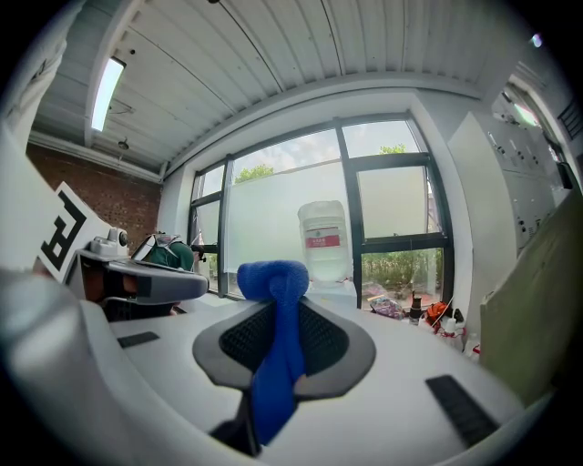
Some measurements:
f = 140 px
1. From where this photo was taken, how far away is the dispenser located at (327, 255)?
0.681 meters.
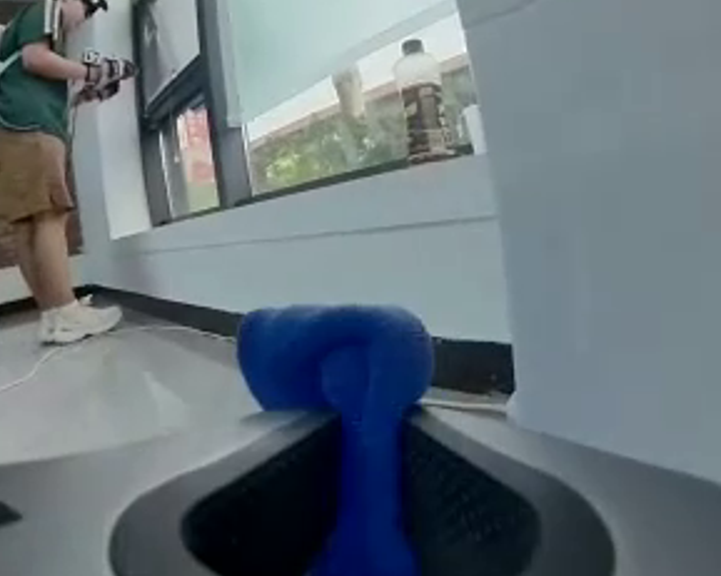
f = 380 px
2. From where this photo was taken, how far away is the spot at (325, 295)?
0.809 meters.
